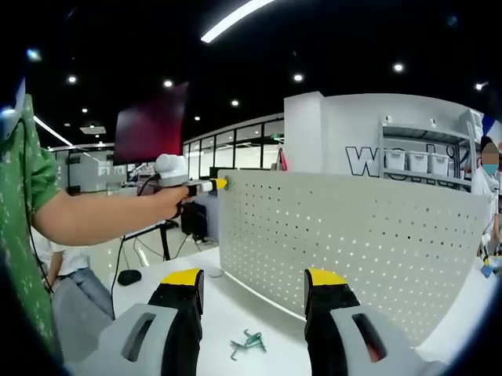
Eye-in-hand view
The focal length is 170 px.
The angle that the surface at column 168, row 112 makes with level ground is 89 degrees.
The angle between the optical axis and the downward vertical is 85 degrees.
